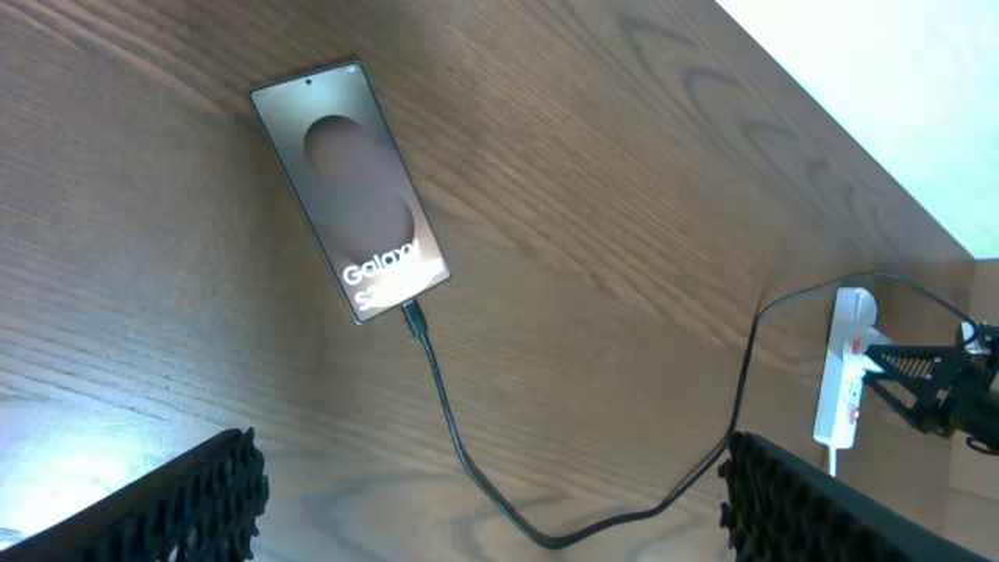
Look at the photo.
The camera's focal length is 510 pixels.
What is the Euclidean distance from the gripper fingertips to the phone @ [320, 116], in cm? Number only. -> 29.8
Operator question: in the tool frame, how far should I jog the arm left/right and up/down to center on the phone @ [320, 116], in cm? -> 12.0 left; 2.4 up
